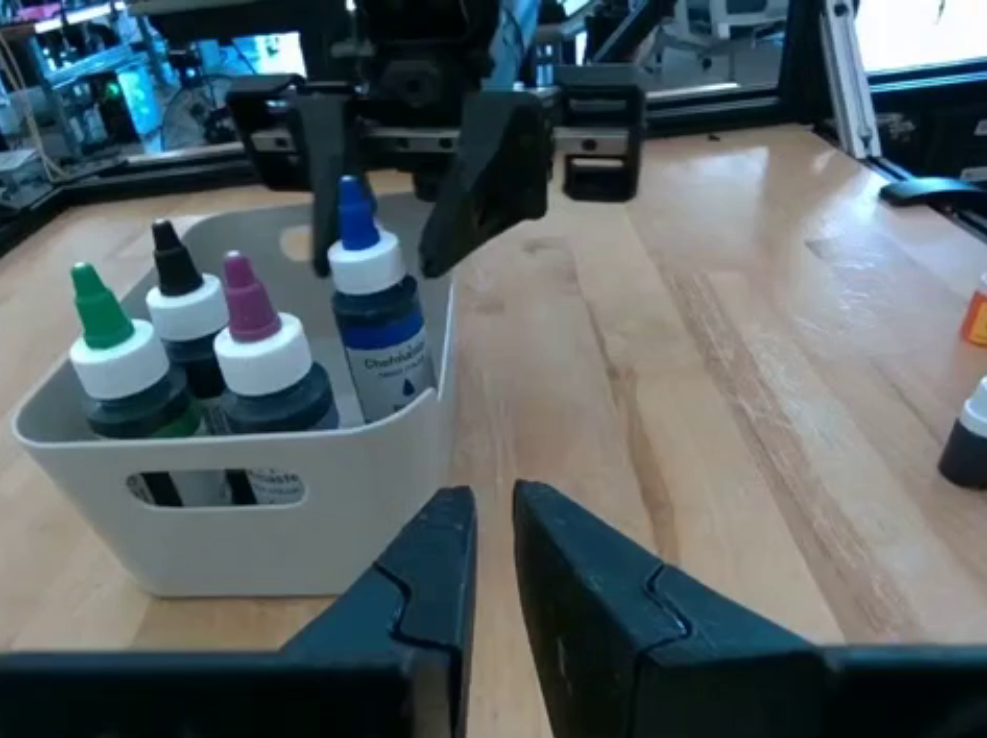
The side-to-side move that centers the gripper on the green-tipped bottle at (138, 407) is 10.3 cm left.
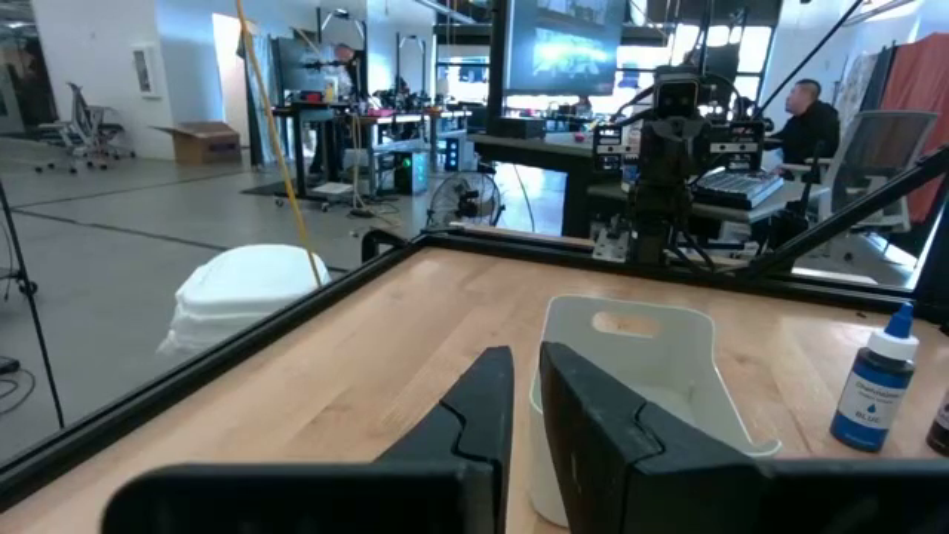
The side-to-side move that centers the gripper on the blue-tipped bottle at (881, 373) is 29.0 cm right.
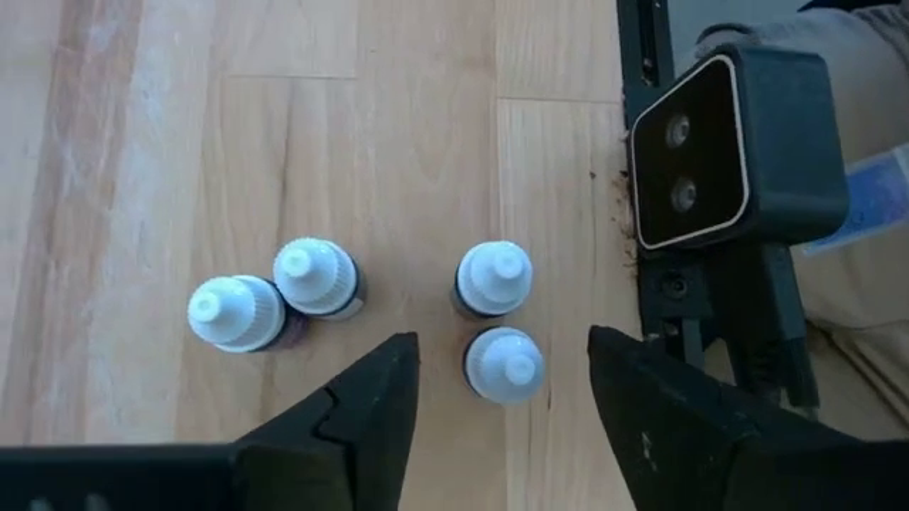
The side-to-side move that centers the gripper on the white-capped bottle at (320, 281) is 4.0 cm left.
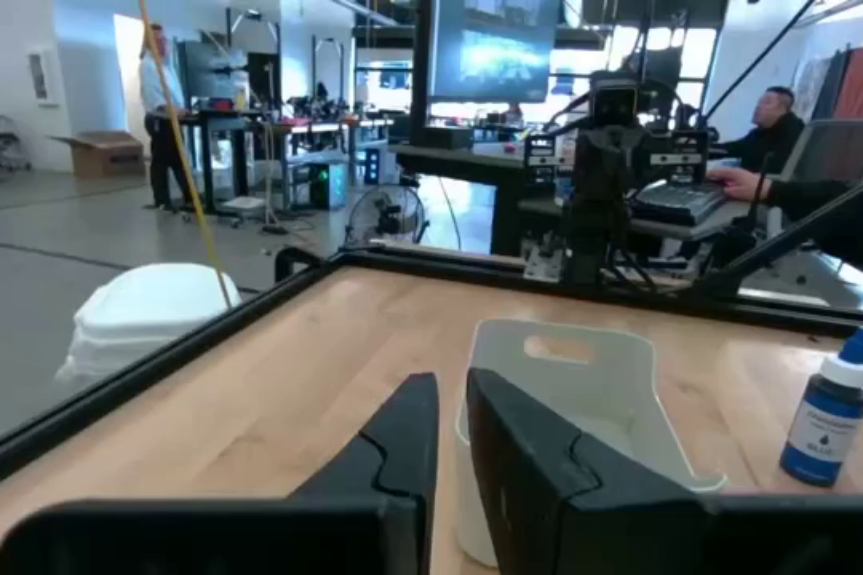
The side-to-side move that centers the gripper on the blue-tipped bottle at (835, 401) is 29.0 cm right.
